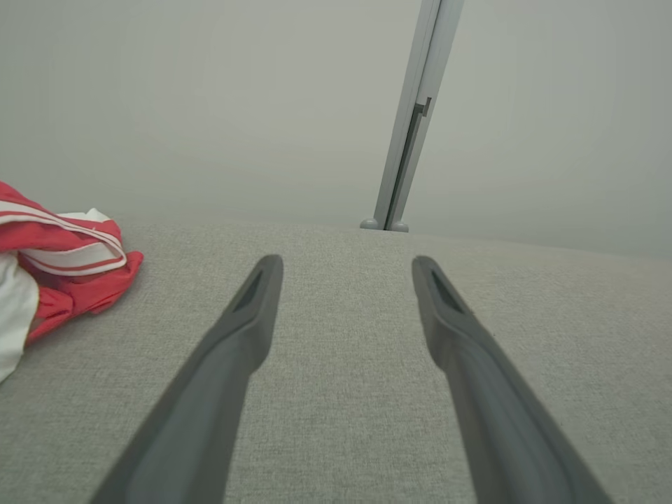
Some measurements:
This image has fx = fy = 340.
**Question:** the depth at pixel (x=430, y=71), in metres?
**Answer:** The depth of pixel (x=430, y=71) is 0.585 m.

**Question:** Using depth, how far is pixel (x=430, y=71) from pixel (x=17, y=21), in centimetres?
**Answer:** Going straight from pixel (x=430, y=71) to pixel (x=17, y=21) covers 67.3 cm.

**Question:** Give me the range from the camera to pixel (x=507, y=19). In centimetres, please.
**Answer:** Pixel (x=507, y=19) appears at a camera distance of 53.7 cm.

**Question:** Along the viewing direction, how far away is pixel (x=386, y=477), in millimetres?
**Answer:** Looking through the camera, pixel (x=386, y=477) is about 191 mm away.

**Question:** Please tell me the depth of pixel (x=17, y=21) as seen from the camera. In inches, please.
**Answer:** Looking through the camera, pixel (x=17, y=21) is about 20.4 in away.

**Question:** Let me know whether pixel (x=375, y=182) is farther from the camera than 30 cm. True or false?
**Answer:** true

